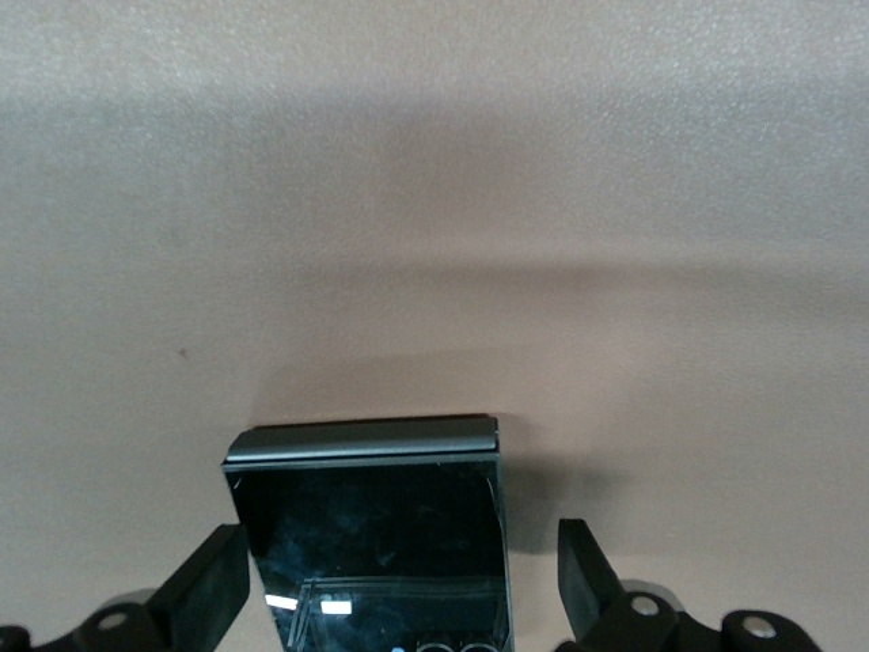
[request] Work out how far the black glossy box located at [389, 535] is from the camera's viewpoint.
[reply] 14.3 cm.
